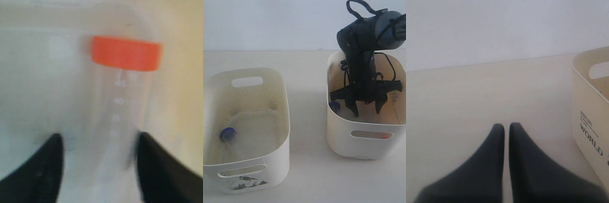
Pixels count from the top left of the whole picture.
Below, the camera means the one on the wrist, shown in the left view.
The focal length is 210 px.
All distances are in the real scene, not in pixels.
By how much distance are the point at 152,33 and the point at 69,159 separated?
0.300 feet

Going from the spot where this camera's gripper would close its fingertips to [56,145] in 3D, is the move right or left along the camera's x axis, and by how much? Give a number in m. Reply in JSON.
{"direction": "left", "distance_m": 0.021}

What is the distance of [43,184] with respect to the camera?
0.081 m

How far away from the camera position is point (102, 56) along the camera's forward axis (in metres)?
0.100

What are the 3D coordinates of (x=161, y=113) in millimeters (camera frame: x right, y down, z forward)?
(38, 7, 134)

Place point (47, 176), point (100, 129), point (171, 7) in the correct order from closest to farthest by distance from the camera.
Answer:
point (47, 176) → point (171, 7) → point (100, 129)

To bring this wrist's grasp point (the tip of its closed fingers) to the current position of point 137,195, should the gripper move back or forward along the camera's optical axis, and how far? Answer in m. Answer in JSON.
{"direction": "forward", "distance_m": 0.038}

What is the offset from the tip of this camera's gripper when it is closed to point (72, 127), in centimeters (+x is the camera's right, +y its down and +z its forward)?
(-1.7, -1.1, 0.6)

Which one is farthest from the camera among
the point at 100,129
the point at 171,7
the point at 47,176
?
the point at 100,129

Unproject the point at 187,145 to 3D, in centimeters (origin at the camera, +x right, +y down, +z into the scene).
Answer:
(5.8, 2.9, 14.2)

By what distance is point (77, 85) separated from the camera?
0.119m

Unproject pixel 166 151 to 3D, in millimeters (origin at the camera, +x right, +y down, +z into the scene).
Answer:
(29, 23, 96)

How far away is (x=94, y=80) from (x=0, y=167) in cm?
7.4

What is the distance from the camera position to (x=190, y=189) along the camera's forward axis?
68 mm

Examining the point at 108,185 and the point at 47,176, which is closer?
the point at 47,176

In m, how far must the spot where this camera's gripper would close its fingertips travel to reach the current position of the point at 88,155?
0.020

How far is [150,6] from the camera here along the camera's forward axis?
111 mm

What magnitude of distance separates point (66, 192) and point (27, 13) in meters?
0.112

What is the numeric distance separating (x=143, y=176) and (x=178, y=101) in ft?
0.164

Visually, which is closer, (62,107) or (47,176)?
(47,176)

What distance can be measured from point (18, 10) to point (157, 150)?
9.3 centimetres

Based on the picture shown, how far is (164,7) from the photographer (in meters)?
0.109

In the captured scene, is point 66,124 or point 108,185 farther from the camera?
point 108,185

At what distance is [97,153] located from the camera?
0.139 meters

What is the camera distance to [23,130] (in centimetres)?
12.0

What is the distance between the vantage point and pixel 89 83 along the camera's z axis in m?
0.120

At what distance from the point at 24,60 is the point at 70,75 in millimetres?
25
